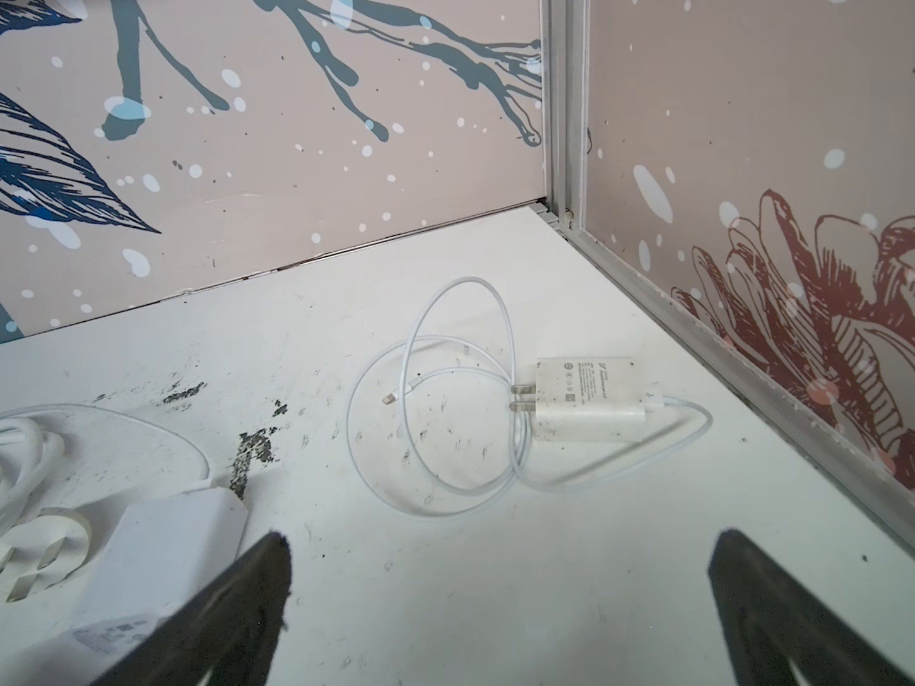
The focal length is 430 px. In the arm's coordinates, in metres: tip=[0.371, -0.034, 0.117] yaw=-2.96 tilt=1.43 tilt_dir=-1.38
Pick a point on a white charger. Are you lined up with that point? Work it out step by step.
White charger: at (582, 398)
Going straight down, the gripper lands: below the picture
Gap right in the picture ≈ 0.041 m
Gap up in the picture ≈ 0.118 m
Picture right, in the arm's axes = (cos(yaw), sin(yaw)) = (cos(-2.96), sin(-2.96)) = (-0.984, -0.181)
Picture up, in the arm's axes = (-sin(yaw), cos(yaw)) = (0.181, -0.984)
Move = gap right · picture right + gap up · picture up = 0.041 · (-0.984, -0.181) + 0.118 · (0.181, -0.984) = (-0.019, -0.124) m
Goal = tip + move = (0.371, -0.034) + (-0.019, -0.124) = (0.352, -0.158) m
Length of the move = √((-0.019)² + (-0.124)²) = 0.125 m
Lined up (within 0.02 m)? 0.125 ≥ 0.02, so no
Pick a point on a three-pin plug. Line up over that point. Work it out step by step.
Three-pin plug: at (24, 559)
Going straight down, the gripper lands: below the picture
Gap right in the picture ≈ -0.223 m
Gap up in the picture ≈ 0.051 m
Picture right, in the arm's axes = (cos(yaw), sin(yaw)) = (cos(-2.96), sin(-2.96)) = (-0.984, -0.181)
Picture up, in the arm's axes = (-sin(yaw), cos(yaw)) = (0.181, -0.984)
Move = gap right · picture right + gap up · picture up = -0.223 · (-0.984, -0.181) + 0.051 · (0.181, -0.984) = (0.229, -0.010) m
Goal = tip + move = (0.371, -0.034) + (0.229, -0.010) = (0.600, -0.044) m
Length of the move = √(0.229² + (-0.010)²) = 0.229 m
Lined up to begin with (within 0.02 m)? 0.229 ≥ 0.02, so no
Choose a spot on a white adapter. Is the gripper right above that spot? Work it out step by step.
White adapter: at (162, 551)
Going straight down, the gripper lands: below the picture
Gap right in the picture ≈ -0.153 m
Gap up in the picture ≈ 0.048 m
Picture right, in the arm's axes = (cos(yaw), sin(yaw)) = (cos(-2.96), sin(-2.96)) = (-0.984, -0.181)
Picture up, in the arm's axes = (-sin(yaw), cos(yaw)) = (0.181, -0.984)
Move = gap right · picture right + gap up · picture up = -0.153 · (-0.984, -0.181) + 0.048 · (0.181, -0.984) = (0.159, -0.020) m
Goal = tip + move = (0.371, -0.034) + (0.159, -0.020) = (0.530, -0.054) m
Length of the move = √(0.159² + (-0.020)²) = 0.160 m
Lined up (within 0.02 m)? 0.160 ≥ 0.02, so no
